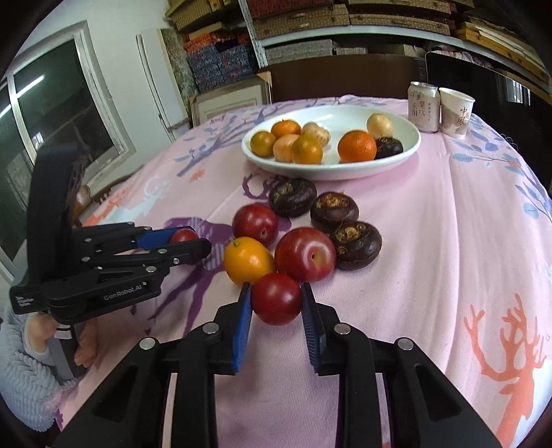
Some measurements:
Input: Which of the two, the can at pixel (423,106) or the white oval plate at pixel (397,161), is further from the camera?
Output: The can
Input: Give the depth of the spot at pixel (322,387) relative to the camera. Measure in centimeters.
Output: Approximately 9.7 cm
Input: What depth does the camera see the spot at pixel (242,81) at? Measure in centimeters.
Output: Approximately 104.4 cm
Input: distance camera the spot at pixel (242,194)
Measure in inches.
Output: Approximately 9.8 in
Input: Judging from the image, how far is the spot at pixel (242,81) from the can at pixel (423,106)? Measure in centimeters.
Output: Approximately 117.1 cm
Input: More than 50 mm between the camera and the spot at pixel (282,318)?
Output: Yes
